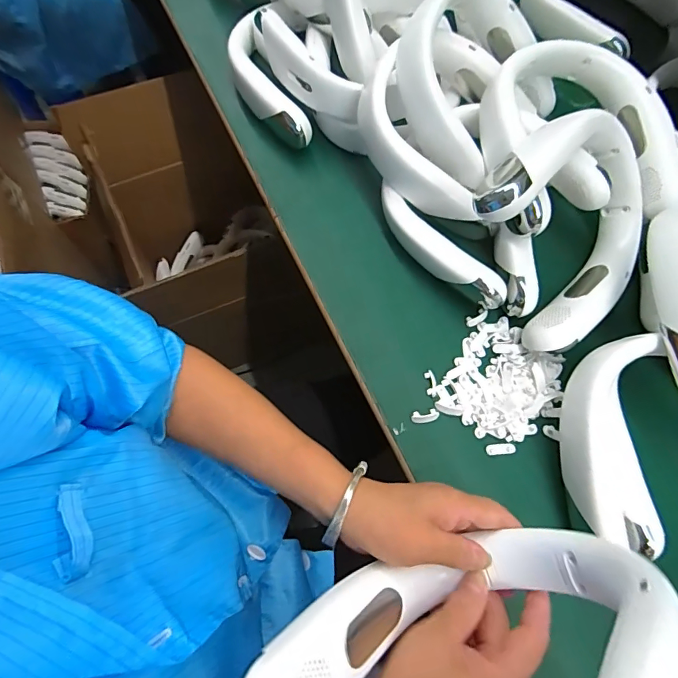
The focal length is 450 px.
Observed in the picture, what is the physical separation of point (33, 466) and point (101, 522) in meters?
0.051

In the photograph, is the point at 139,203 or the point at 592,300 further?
the point at 139,203

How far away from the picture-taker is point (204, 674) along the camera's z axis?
27.0 centimetres

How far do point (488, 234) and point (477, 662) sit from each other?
40.0cm

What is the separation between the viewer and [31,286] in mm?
308

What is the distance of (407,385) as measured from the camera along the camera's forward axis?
1.518 ft

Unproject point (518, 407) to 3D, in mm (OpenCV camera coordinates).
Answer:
(178, 68, 442)

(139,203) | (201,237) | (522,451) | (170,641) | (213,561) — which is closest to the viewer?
(170,641)

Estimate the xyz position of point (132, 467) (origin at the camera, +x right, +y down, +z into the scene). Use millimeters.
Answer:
(-123, 76, 265)

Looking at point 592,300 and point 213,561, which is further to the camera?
point 592,300

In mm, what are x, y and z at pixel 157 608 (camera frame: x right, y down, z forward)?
(-96, 142, 234)

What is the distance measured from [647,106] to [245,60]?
456mm

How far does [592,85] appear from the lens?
507 millimetres

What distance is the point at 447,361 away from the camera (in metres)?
0.466

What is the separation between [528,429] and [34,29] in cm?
123.6

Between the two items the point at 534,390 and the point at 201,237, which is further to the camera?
the point at 201,237

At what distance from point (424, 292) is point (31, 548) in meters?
0.399

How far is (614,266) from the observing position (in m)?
0.472

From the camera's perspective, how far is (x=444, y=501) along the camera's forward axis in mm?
306

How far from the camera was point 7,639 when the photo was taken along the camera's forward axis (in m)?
0.163

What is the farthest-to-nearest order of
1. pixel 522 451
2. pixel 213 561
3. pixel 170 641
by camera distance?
1. pixel 522 451
2. pixel 213 561
3. pixel 170 641

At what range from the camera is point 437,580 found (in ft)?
1.063

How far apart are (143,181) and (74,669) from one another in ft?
3.308
